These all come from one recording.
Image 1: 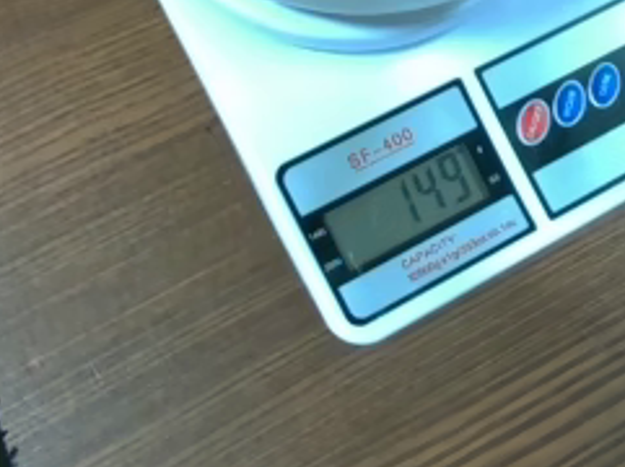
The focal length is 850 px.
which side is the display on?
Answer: Right
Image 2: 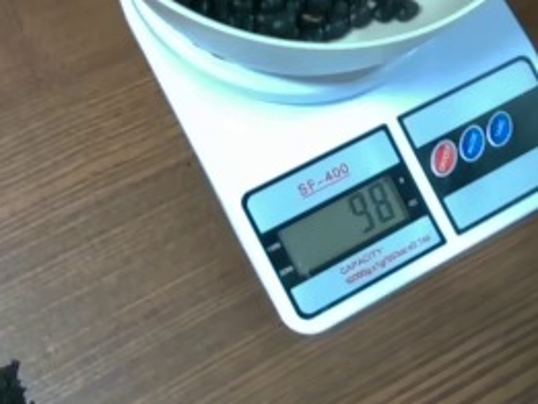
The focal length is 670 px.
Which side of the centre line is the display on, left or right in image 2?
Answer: Right
